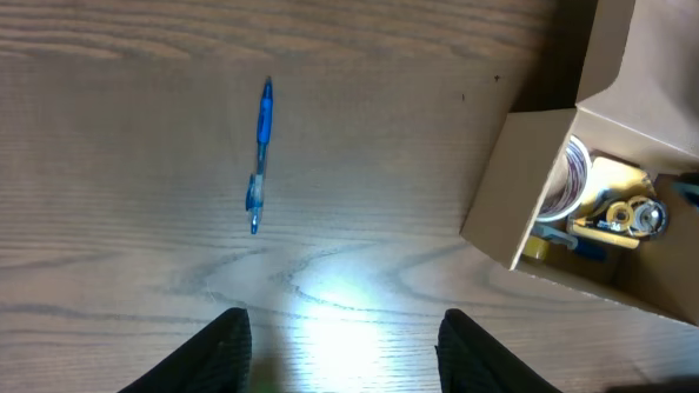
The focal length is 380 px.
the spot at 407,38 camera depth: 358 millimetres
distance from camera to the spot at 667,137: 296 millimetres
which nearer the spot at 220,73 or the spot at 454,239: the spot at 220,73
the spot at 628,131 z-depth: 294 millimetres
